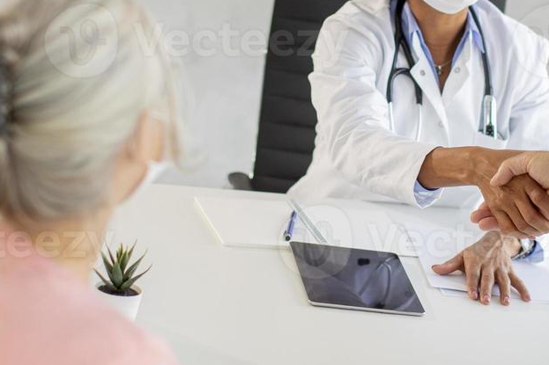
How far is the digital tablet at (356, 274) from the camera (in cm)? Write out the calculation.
Opposite edges: (290, 242), (424, 312)
True size across the line of sight: about 25.1 cm
Size in the image = sqrt((424 - 290)^2 + (312 - 242)^2) = 151 px
Focal length: about 1120 px
Distance from the camera = focal length * true size / size in the image = 1120 * 25.1 / 151 = 186.2 cm
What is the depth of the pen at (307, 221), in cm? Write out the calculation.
Opposite edges: (290, 201), (324, 244)
True size across the line of sight: about 10.3 cm
Size in the image = sqrt((324 - 290)^2 + (244 - 201)^2) = 55 px
Distance from the camera = focal length * true size / size in the image = 1120 * 10.3 / 55 = 209.7 cm
